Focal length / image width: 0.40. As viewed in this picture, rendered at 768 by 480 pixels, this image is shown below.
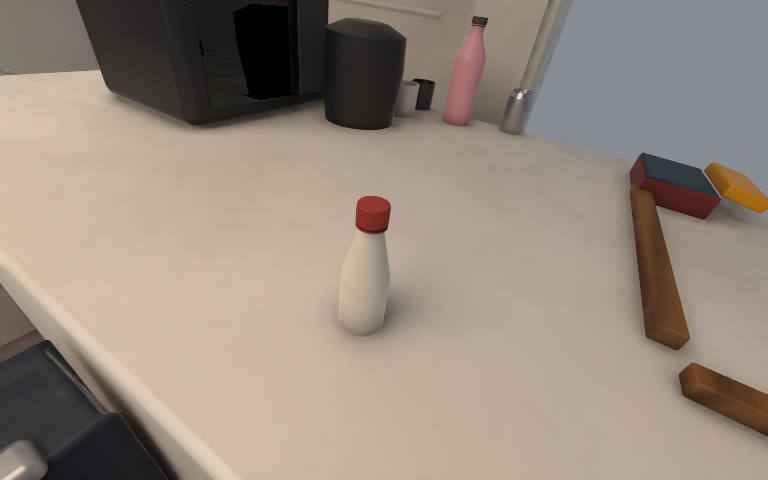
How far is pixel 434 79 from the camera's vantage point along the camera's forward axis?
1.252m

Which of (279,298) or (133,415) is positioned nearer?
(279,298)

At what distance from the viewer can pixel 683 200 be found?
0.603 m

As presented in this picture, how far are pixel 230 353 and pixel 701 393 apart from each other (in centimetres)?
40.5

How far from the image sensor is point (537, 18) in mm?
879

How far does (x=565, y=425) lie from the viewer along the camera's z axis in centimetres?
25.4

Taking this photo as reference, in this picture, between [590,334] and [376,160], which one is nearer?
[590,334]

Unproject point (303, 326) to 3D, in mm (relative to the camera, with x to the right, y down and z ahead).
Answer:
(-75, 81, 301)

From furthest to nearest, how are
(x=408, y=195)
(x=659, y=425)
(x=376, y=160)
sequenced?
(x=376, y=160), (x=408, y=195), (x=659, y=425)

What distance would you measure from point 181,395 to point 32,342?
5.044 feet

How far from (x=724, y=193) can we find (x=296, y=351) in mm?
772

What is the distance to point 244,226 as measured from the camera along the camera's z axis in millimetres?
416

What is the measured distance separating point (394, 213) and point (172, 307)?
0.302 m

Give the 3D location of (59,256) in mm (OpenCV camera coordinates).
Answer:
(-339, 17, 336)

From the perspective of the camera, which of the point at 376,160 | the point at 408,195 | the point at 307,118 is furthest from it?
the point at 307,118

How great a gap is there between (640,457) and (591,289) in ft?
0.643

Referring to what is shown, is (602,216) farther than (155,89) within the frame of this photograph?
No

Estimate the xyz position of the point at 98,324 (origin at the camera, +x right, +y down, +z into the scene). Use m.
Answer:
(-0.247, 0.073, 0.277)

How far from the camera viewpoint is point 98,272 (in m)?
0.324

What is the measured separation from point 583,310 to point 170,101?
2.632ft

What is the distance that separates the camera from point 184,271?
0.339 meters

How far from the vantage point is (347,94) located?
0.741 meters

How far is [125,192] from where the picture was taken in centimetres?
44.7
